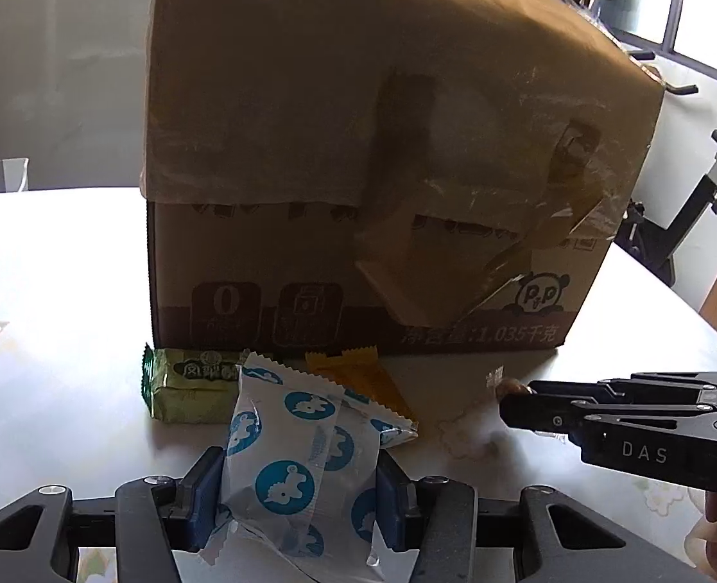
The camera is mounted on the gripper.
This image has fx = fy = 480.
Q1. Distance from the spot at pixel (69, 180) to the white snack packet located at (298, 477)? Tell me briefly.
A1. Somewhere around 145.8 centimetres.

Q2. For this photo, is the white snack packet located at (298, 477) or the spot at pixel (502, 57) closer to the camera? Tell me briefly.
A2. The white snack packet located at (298, 477) is nearer.

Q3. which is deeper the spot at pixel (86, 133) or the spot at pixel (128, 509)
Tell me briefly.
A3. The spot at pixel (86, 133), by depth.

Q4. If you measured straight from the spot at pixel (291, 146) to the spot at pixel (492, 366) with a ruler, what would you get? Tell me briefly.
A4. My estimate is 18.9 centimetres.

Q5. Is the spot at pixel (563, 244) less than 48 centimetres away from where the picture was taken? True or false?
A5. true

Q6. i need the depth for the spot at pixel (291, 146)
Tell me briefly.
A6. That's 19.9 centimetres.

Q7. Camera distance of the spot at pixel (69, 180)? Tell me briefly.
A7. About 123.5 centimetres from the camera.

